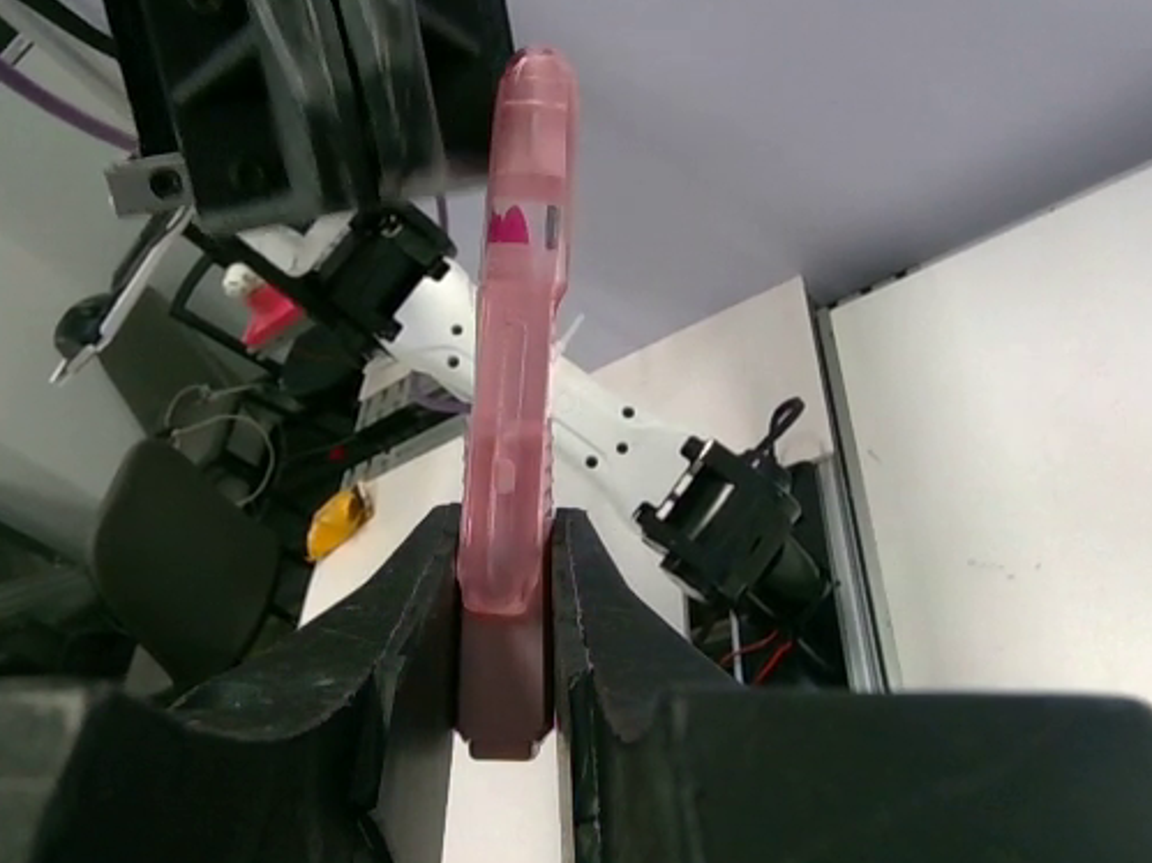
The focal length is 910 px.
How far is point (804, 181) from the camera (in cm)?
70.3
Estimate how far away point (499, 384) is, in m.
0.13
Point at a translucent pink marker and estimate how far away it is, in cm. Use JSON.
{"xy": [506, 716], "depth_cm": 12.1}
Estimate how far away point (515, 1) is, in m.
0.62
